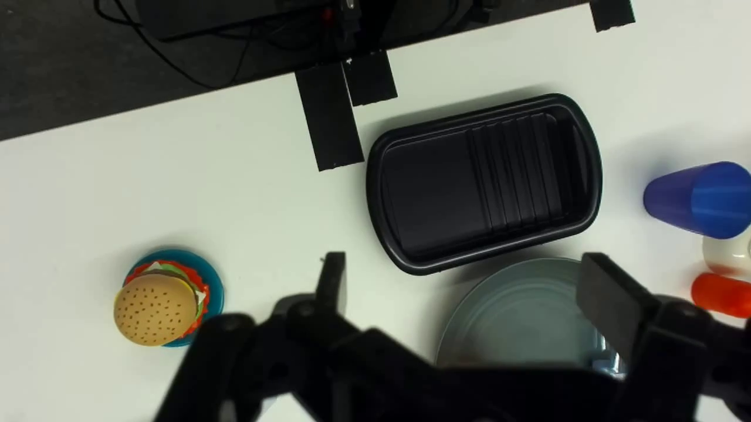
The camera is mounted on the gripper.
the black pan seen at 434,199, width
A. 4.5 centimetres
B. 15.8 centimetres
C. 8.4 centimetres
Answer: B
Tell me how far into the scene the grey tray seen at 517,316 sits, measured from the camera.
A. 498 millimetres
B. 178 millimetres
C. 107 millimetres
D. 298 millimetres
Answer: A
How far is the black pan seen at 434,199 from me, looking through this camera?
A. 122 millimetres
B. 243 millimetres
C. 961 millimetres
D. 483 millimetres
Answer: D
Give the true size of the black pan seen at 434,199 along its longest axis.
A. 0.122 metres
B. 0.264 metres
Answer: B
